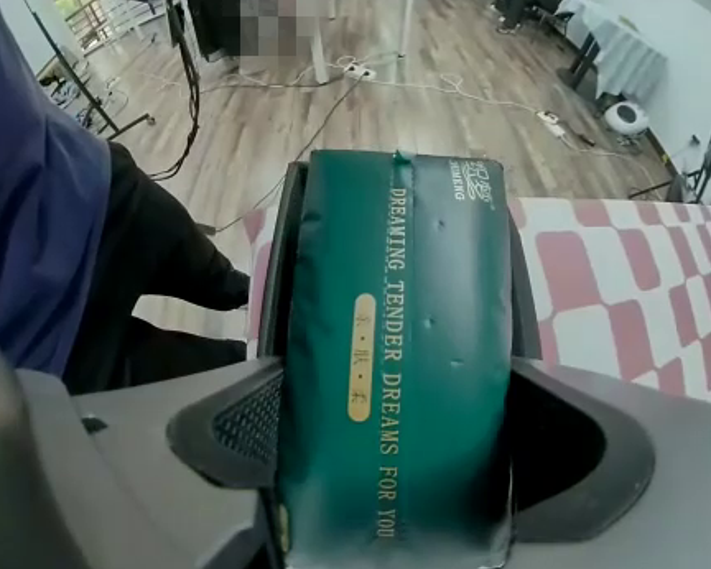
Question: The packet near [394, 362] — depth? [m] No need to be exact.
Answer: approx. 0.07m

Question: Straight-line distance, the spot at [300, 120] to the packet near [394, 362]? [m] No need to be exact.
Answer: approx. 1.52m

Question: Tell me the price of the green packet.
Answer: Can't tell from the photo

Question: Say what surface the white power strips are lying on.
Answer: The wood-look floor

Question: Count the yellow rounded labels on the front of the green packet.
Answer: One

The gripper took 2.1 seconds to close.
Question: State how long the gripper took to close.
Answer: 2.1 seconds

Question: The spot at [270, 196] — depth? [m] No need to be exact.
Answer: approx. 1.12m

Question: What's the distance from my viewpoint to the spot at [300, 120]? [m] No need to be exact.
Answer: approx. 1.22m

